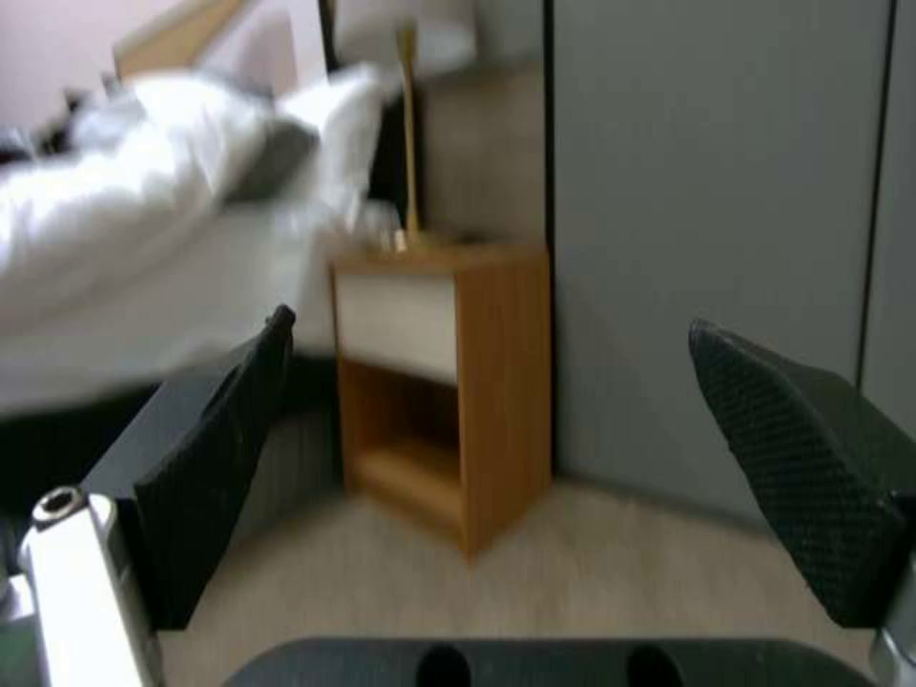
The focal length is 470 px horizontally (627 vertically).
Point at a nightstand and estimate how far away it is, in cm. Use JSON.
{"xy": [444, 327], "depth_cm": 83.8}
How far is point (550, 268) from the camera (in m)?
1.082
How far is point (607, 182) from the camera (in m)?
0.979
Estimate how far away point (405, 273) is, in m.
0.874
